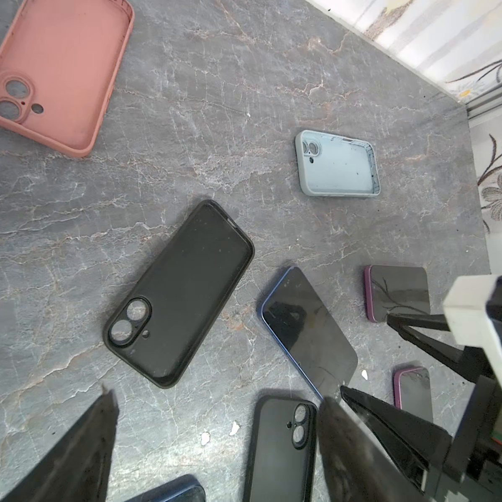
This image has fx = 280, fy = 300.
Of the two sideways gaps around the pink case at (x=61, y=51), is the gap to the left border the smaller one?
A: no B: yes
B
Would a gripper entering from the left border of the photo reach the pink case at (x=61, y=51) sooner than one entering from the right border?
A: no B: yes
B
